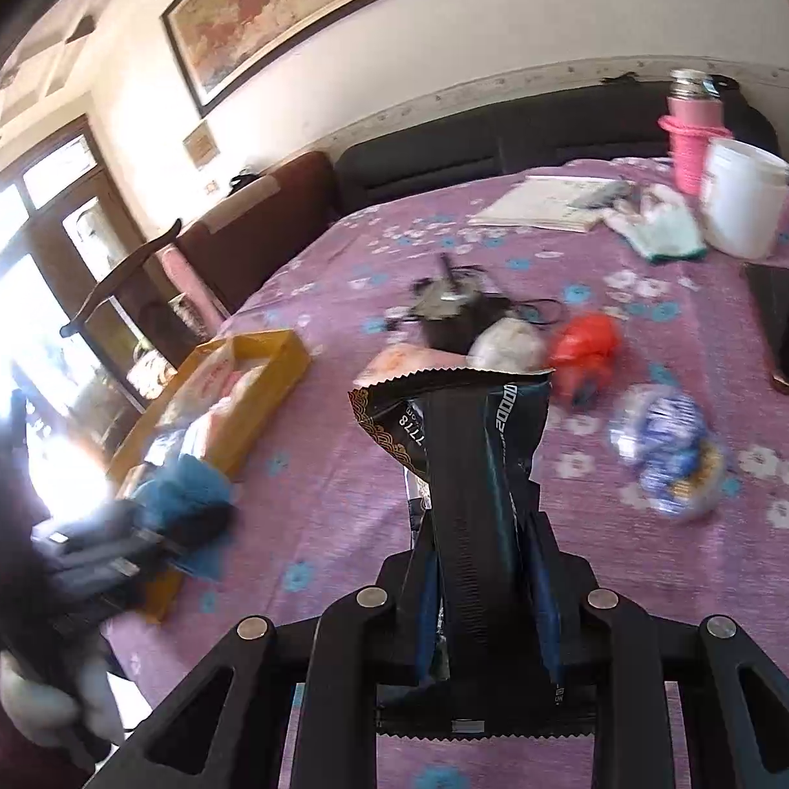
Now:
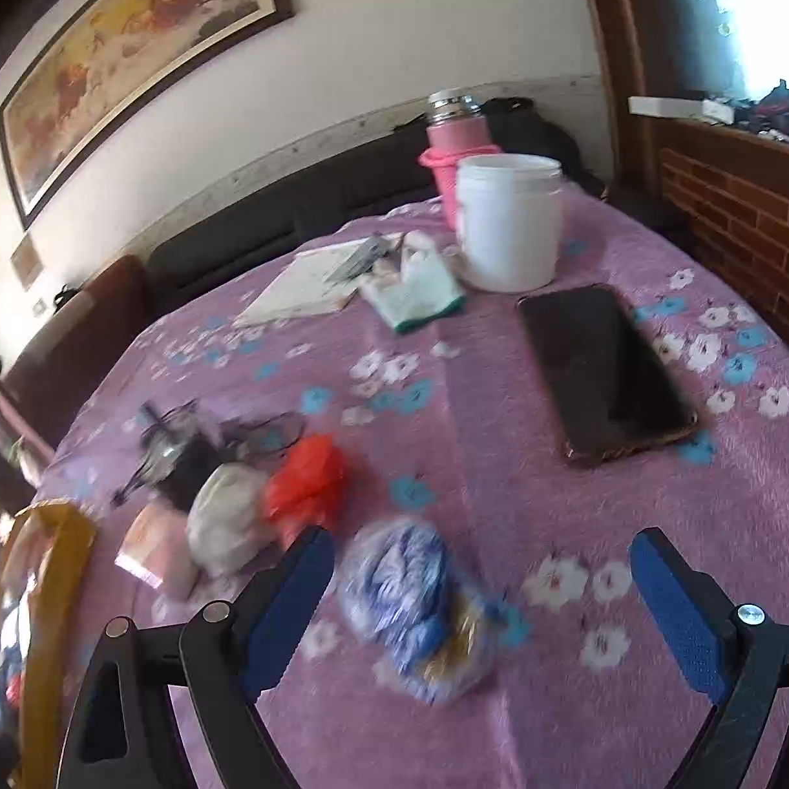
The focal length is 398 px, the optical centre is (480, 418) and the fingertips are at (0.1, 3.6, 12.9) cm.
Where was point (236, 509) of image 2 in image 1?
[526, 351]
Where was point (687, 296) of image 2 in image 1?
out of view
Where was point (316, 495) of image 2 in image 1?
[602, 355]
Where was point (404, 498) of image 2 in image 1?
[658, 378]
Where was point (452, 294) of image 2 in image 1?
[696, 244]
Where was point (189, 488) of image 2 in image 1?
[460, 333]
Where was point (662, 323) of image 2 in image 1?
out of view
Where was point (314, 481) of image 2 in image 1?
[603, 343]
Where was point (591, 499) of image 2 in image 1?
[787, 415]
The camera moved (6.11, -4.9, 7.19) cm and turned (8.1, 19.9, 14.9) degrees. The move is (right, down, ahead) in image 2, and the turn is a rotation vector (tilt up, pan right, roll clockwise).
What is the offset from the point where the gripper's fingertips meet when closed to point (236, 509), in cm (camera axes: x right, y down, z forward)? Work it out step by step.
Match in image 1: (526, 351)
Lens distortion: too large to triangulate
Depth by eye: about 17.3 cm
Right of the camera: about -12.6 cm
Down from the camera: about 4.7 cm
From the fingertips = (right, down, depth) - fingertips = (-12.6, 4.7, 17.3) - (0.1, 3.6, 12.9) = (-12.7, 1.1, 4.4) cm
Would the fingertips close on that exact spot? no
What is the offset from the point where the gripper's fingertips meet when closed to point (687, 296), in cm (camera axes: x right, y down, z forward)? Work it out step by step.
Match in image 1: out of view, so can't triangulate
Depth by eye: about 23.7 cm
Right of the camera: about 14.2 cm
Down from the camera: about -8.4 cm
From the fingertips = (right, down, depth) - fingertips = (14.2, -8.4, 23.7) - (0.1, 3.6, 12.9) = (14.1, -12.0, 10.8) cm
Would the fingertips close on that exact spot? no
